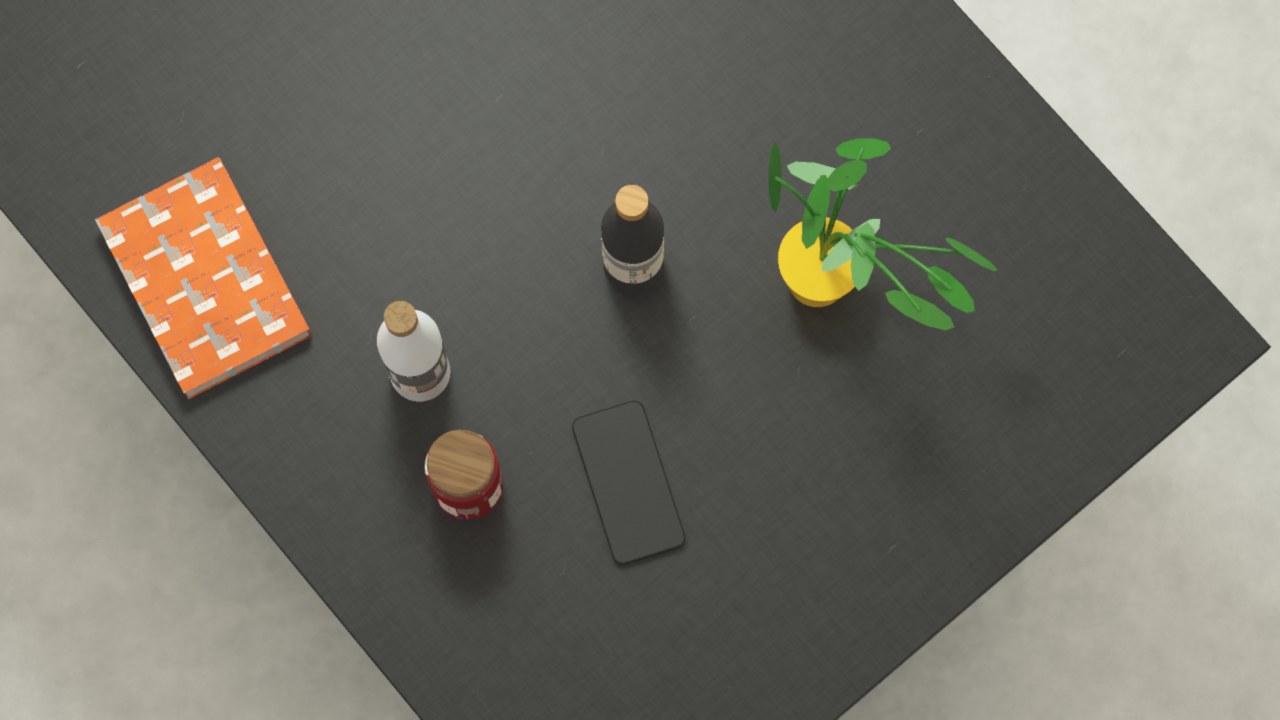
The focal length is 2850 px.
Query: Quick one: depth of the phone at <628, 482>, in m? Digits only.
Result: 2.79
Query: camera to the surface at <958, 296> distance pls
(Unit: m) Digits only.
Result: 2.51
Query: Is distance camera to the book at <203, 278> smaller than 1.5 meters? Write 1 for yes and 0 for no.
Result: 0
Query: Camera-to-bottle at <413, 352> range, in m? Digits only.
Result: 2.66
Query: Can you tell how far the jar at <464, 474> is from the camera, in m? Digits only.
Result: 2.68
